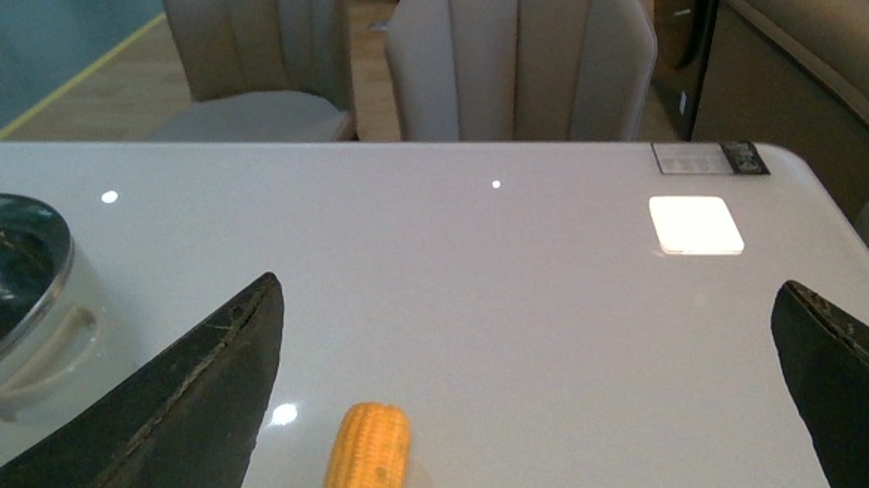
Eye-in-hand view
What's the distance between the gripper's fingertips and the pot at column 64, row 352 (inches)? I estimate 16 inches.
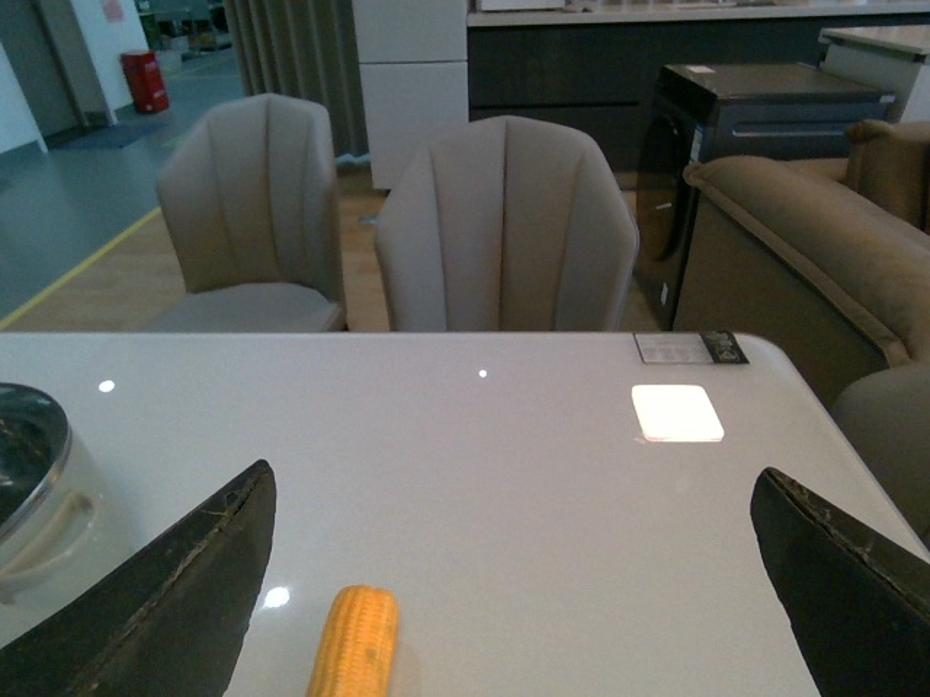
What's the distance between the gripper's fingertips and the corn at column 359, row 632 (inches)? I estimate 13 inches.
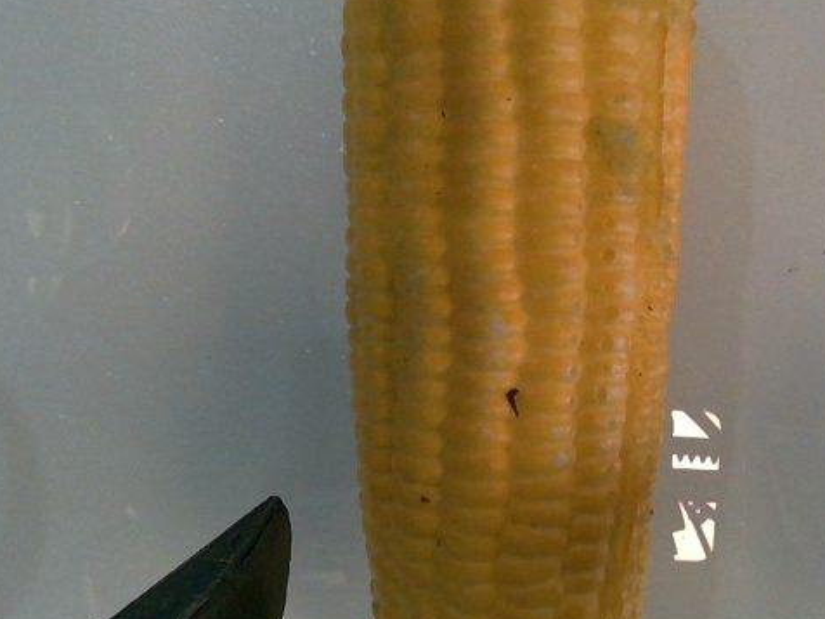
What's the distance between the gripper's fingertips and the corn at column 513, row 96 (inches)? I estimate 2 inches.
